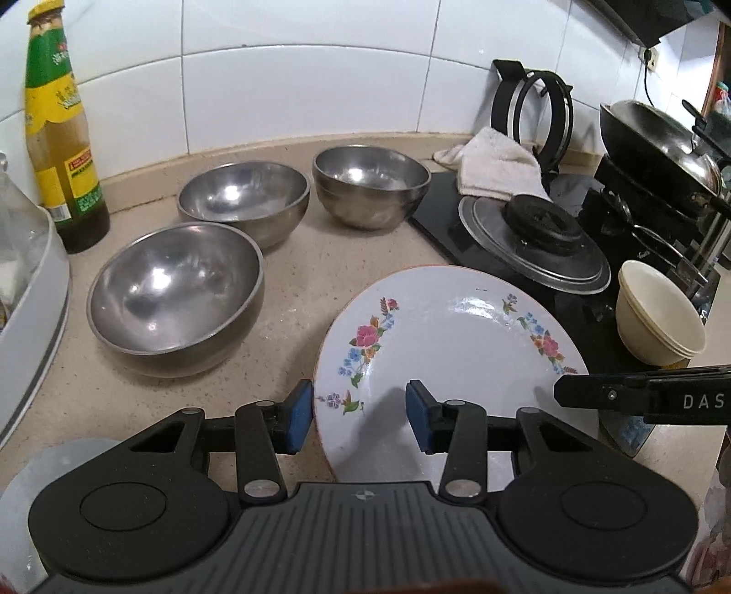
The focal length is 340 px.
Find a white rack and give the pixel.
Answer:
(32, 302)

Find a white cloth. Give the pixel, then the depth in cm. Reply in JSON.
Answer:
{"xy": [496, 165], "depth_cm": 44.7}

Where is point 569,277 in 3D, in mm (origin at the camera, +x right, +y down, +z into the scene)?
(208, -31, 301)

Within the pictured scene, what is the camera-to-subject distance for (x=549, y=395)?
0.590 ft

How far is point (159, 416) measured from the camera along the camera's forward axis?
0.171m

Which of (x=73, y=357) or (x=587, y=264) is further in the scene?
(x=587, y=264)

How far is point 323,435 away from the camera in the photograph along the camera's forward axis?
0.140 m

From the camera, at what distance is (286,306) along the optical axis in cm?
24.8

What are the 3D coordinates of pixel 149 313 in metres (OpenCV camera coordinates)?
(-0.140, 0.003, 0.191)

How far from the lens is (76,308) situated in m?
0.215

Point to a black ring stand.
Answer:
(532, 110)

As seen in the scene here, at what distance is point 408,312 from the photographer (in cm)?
19.7

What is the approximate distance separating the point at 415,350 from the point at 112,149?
38.7 centimetres

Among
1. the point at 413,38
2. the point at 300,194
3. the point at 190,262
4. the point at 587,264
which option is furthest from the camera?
the point at 413,38

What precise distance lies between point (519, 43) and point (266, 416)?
0.654 m

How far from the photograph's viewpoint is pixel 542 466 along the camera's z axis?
0.061 meters

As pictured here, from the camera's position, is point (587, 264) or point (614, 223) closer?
point (587, 264)

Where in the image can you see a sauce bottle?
(60,137)

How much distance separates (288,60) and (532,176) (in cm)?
38.2

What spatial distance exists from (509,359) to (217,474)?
0.593 feet

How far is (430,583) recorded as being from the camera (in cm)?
3.7

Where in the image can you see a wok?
(658,137)
